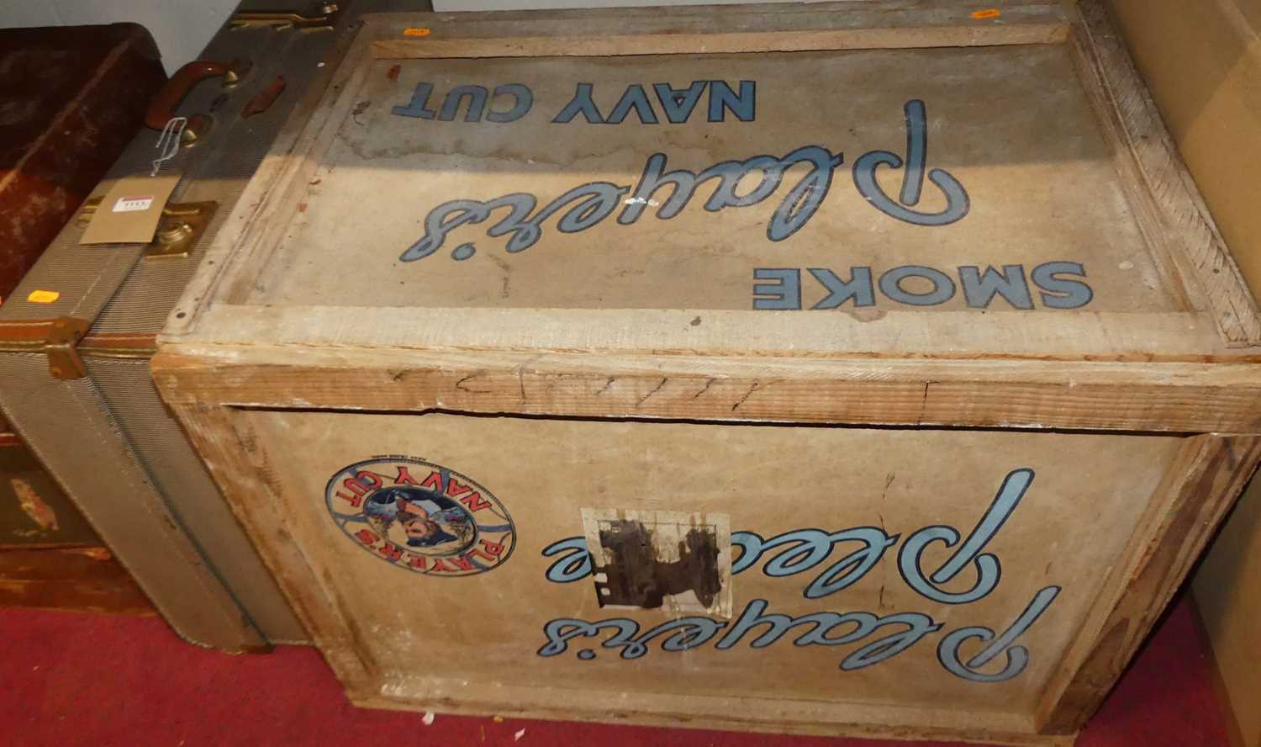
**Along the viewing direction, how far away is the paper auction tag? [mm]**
about 906 mm

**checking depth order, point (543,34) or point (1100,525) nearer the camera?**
point (1100,525)

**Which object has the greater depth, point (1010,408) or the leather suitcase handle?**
the leather suitcase handle

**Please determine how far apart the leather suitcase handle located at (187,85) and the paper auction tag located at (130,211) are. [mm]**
about 149 mm

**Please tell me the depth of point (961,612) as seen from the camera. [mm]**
about 891 mm

